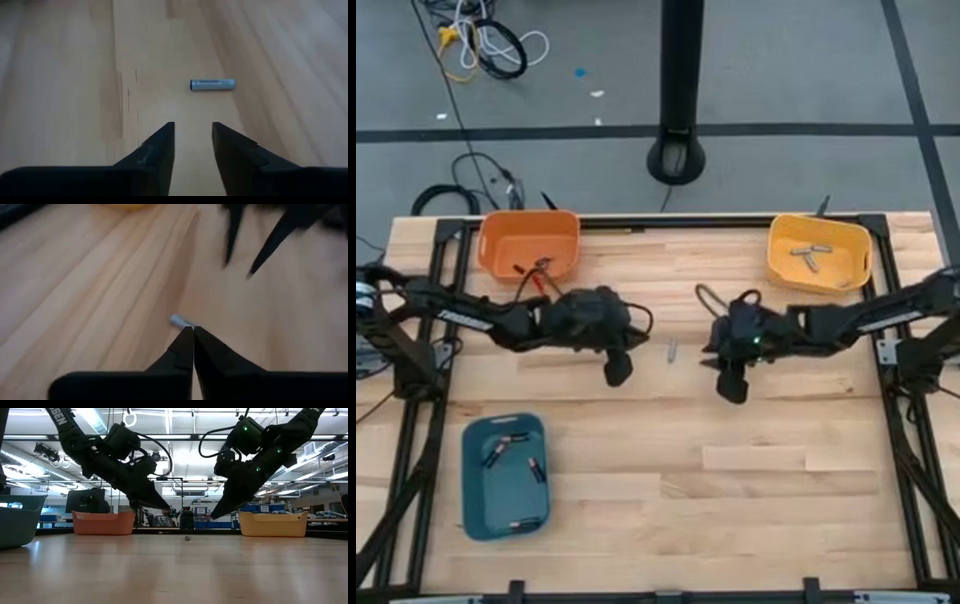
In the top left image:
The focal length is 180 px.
The battery located at (212,84) lies ahead of the gripper tips, along the gripper axis, by 3 inches.
Measured sideways from the fingers, the position of the battery located at (212,84) is 1 inch right.
